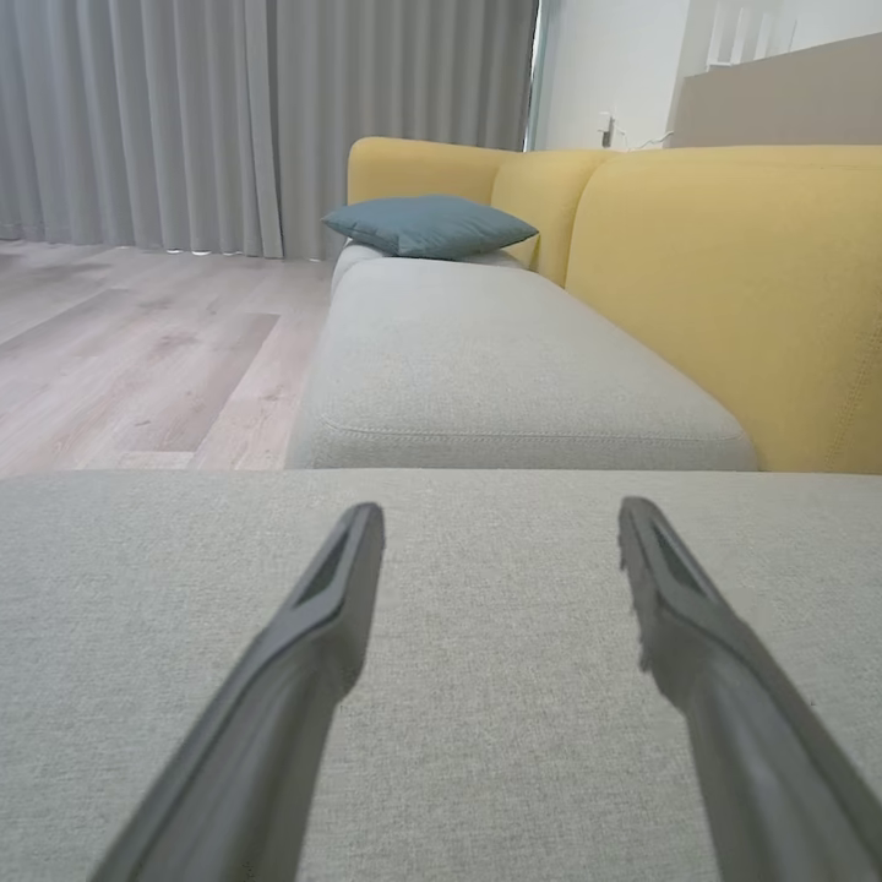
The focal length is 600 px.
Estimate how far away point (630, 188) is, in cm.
126.0
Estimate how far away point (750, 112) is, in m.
1.370
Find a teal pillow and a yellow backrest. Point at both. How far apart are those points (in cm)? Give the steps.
Teal pillow: pixel (445, 228), depth: about 164.7 cm
Yellow backrest: pixel (859, 283), depth: about 64.1 cm
Difference in the image plane: about 70.7 cm
Depth difference = 164.7 - 64.1 = 100.6 cm
Total distance = sqrt(difference in the image plane^2 + depth difference^2) = sqrt(70.7^2 + 100.6^2) = 123.0 cm
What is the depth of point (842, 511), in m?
0.464
